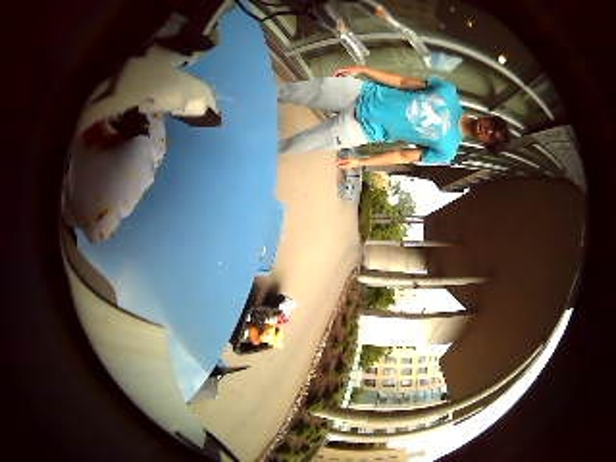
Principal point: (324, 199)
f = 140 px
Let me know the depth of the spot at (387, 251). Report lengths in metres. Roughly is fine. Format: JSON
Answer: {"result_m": 6.21}
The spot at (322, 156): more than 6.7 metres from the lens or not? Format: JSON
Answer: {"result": false}
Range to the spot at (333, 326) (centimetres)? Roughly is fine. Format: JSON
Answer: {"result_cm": 381}
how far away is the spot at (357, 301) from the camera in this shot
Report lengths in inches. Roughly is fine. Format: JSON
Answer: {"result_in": 207}
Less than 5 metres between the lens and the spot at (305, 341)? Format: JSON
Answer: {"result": true}
